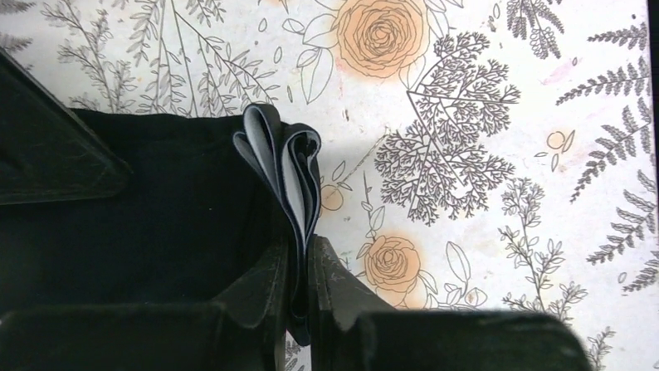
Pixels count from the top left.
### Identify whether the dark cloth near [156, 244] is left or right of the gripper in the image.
left

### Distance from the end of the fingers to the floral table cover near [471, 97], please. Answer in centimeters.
9.9

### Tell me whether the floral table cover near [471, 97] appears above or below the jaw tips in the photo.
above

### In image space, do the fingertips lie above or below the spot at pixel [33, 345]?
above

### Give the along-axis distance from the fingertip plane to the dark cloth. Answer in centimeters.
0.9

